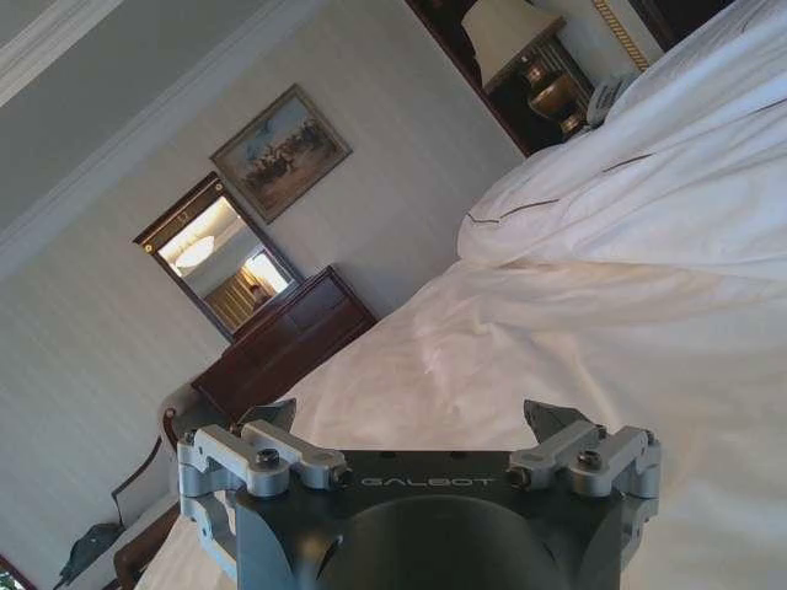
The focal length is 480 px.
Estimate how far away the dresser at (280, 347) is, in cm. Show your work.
Physical span ≈ 113.4 cm
Edges: (210, 402), (352, 292)
Span in the image = sqrt((352 - 210)^2 + (402 - 292)^2) = 180 px
Depth = focal length * physical span / span in the image = 480 * 113.4 / 180 = 302.4 cm
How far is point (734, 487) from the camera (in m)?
0.255
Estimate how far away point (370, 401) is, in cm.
82.3
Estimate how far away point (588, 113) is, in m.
1.943
